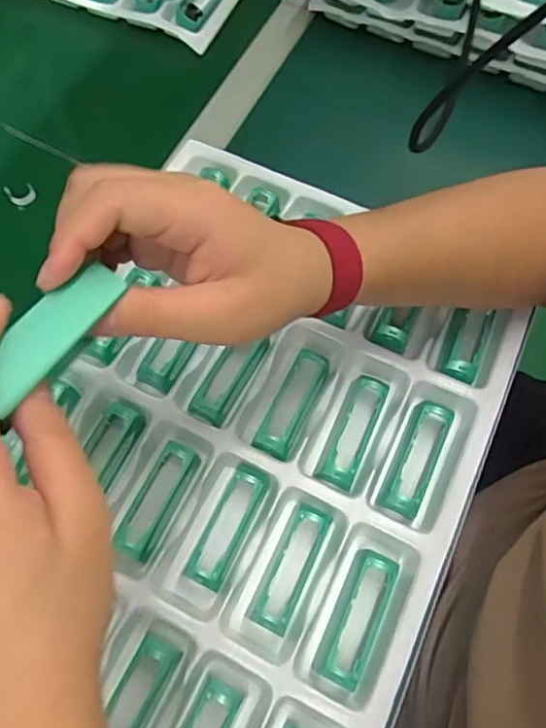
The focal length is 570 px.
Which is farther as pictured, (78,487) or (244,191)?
(244,191)

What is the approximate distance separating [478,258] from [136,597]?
296mm

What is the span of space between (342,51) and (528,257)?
14.20 inches

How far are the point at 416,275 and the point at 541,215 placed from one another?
9.5cm

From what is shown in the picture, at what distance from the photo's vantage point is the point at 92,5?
0.584m

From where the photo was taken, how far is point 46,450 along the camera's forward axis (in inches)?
8.13

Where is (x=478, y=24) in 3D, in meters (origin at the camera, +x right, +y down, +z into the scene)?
(0.183, -0.307, 0.535)

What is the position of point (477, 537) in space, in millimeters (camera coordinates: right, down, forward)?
(151, 130, 444)

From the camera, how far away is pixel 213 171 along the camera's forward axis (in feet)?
1.556

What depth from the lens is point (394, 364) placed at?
41.9 centimetres

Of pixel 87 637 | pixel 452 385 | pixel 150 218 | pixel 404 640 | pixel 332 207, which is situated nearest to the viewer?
pixel 87 637

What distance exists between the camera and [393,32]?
1.877 ft

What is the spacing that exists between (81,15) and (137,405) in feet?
1.566

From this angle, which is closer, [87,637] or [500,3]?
[87,637]

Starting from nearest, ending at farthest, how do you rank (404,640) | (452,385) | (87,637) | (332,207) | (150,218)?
(87,637) < (150,218) < (404,640) < (452,385) < (332,207)

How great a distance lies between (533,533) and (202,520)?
0.663 feet

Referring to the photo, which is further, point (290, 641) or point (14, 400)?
point (290, 641)

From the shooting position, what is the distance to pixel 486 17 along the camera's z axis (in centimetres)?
52.9

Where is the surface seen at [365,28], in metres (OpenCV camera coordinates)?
(0.090, -0.336, 0.581)

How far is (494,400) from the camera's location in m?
0.404

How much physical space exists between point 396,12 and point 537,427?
418mm

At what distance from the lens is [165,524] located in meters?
0.369

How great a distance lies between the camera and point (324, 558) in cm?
36.5
